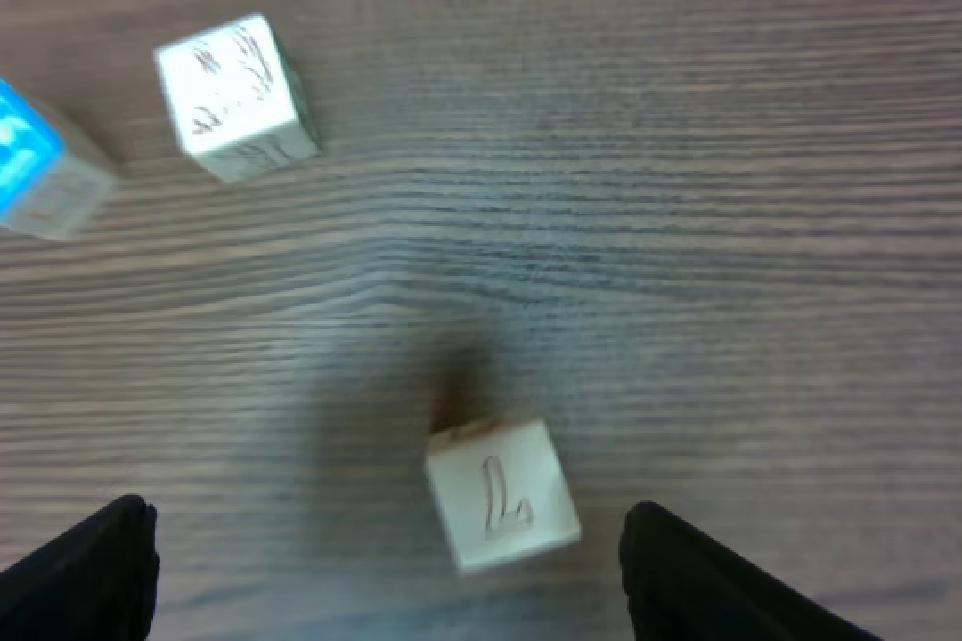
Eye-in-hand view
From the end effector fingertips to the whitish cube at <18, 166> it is 0.135 m.
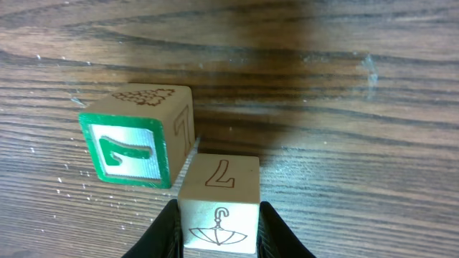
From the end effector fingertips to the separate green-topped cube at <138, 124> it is 0.051 m.
